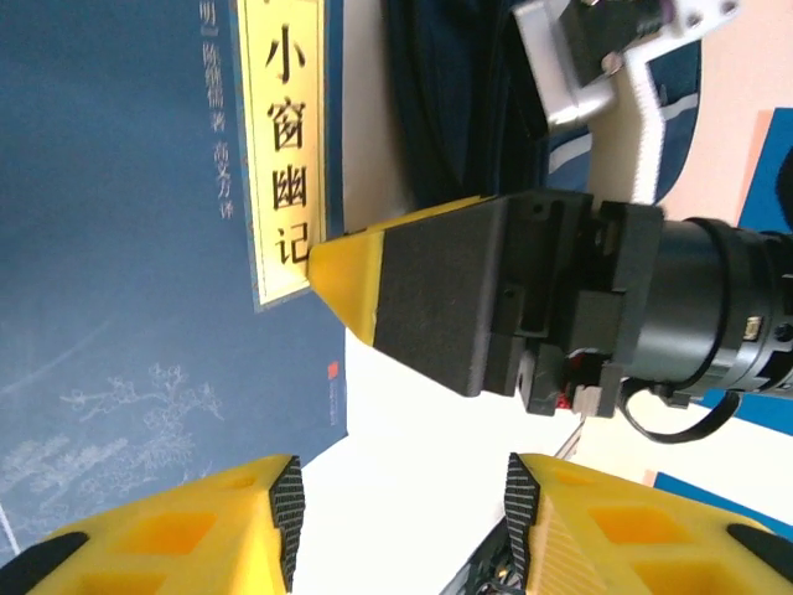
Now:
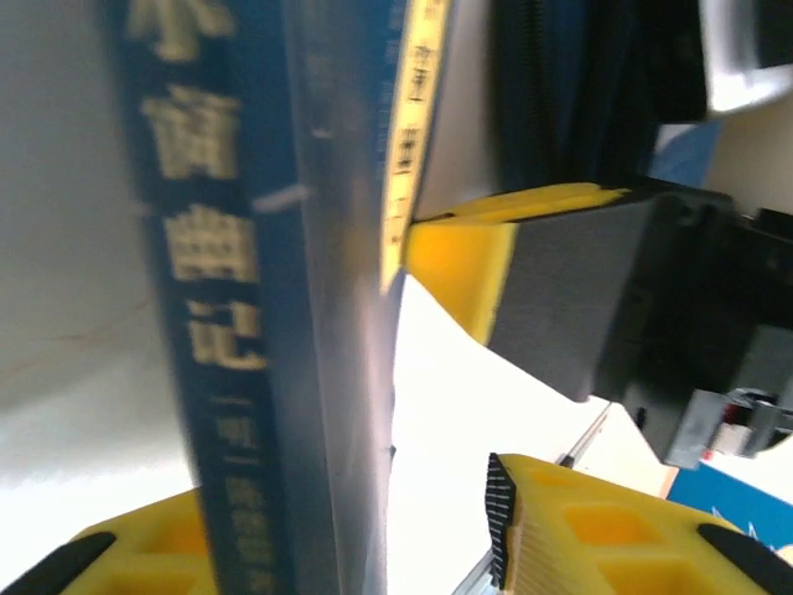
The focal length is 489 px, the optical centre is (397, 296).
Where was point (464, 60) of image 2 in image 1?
[361, 101]
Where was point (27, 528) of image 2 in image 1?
out of view
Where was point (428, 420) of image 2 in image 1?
[368, 430]
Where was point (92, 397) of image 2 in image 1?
[19, 390]
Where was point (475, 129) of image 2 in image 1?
[381, 160]
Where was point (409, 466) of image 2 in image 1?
[353, 476]
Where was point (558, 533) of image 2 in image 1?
on the gripper
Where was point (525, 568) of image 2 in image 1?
on the gripper
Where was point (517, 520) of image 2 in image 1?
on the gripper
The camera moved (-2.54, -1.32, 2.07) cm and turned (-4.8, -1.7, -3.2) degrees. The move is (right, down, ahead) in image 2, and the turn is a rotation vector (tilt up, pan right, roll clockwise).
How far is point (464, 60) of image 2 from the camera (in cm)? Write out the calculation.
In image 1: (361, 101)
Lens distortion: small
With the camera's turn undone = (361, 101) rotated by (4.8, 1.7, 3.2) degrees = (387, 51)
Disparity in x = 387 − 464 = -77 px
Pixels from centre = 387 − 397 = -10 px
Depth = (focal length × move right − pixels from centre × move ahead) / disparity = (489 × (-2.54) − (-10) × 2.07) / (-77) = (-1242.06 − (-20.7)) / (-77) = -1221.36 / (-77) = 15.9 cm
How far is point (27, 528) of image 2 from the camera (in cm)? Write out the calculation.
In image 1: out of view, so can't triangulate
Depth ≈ 9.9 cm
